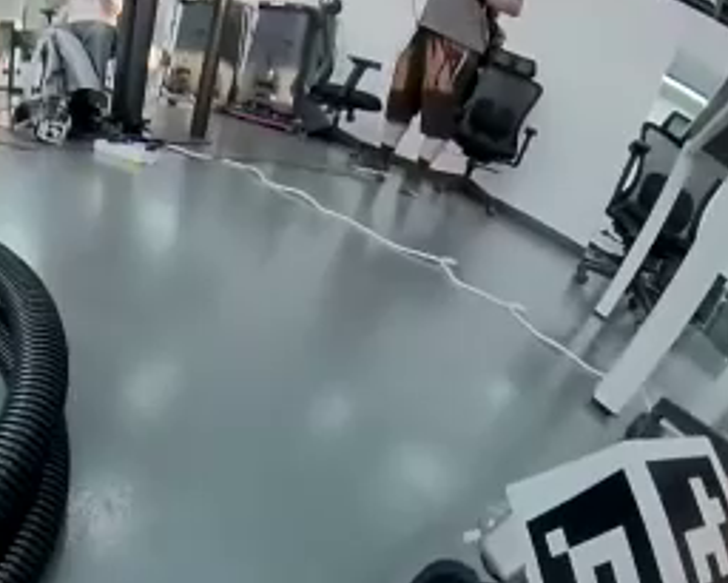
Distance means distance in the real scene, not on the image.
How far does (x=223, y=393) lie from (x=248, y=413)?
0.100 feet

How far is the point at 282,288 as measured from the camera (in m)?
0.617

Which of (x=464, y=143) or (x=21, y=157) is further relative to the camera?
(x=464, y=143)

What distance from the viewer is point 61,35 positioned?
1361mm

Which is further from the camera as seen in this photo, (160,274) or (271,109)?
(271,109)

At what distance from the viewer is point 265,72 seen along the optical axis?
3.648 metres

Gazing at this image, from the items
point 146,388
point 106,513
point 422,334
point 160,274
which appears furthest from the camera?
point 422,334

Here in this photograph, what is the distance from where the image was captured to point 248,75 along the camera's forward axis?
3710 mm

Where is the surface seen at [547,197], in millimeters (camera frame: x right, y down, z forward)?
(1464, -770, 3741)

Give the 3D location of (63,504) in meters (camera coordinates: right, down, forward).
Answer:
(-0.166, 0.118, 0.183)

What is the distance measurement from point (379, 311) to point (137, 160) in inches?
37.58

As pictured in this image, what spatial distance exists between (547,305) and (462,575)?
47.07 inches

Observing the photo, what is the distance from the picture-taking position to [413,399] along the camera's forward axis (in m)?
0.477

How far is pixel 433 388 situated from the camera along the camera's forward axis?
20.61 inches

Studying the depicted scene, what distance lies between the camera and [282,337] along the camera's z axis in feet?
1.593

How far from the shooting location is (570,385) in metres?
0.784

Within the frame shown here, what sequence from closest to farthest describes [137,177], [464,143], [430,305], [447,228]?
[430,305]
[137,177]
[447,228]
[464,143]

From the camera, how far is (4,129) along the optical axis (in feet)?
4.173

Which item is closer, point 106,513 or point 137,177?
point 106,513

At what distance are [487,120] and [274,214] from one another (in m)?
2.907

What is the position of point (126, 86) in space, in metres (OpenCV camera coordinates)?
(-0.857, -0.889, 1.581)

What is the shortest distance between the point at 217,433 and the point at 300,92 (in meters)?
3.700

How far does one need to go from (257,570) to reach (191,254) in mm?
509
